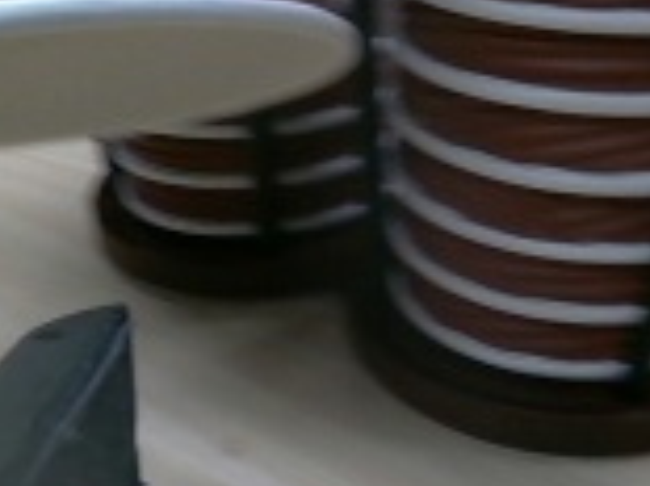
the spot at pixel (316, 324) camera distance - 23.2 cm
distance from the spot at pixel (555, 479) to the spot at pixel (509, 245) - 4.9 cm
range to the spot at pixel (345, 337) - 22.6 cm
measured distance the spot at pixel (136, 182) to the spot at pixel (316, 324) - 6.6 cm
